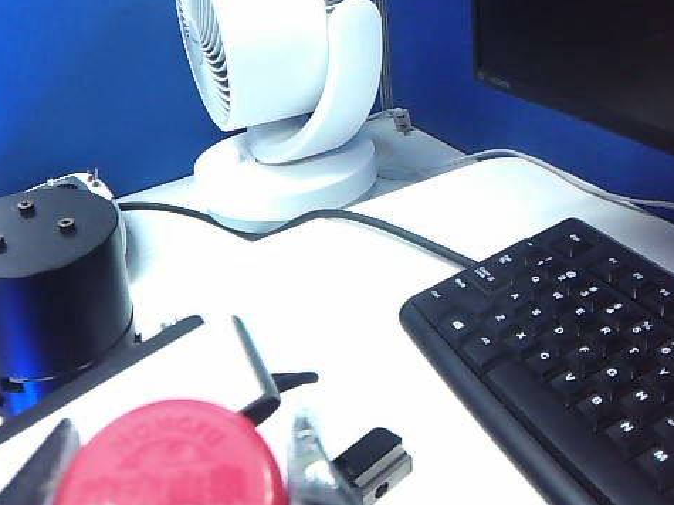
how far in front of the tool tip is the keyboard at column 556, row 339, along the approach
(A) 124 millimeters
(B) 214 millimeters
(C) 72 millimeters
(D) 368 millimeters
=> B
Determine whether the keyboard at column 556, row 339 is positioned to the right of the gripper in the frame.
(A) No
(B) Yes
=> B
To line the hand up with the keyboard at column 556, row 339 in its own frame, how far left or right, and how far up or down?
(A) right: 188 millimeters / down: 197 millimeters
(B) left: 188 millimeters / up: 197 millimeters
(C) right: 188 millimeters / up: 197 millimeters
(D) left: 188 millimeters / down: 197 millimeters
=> A
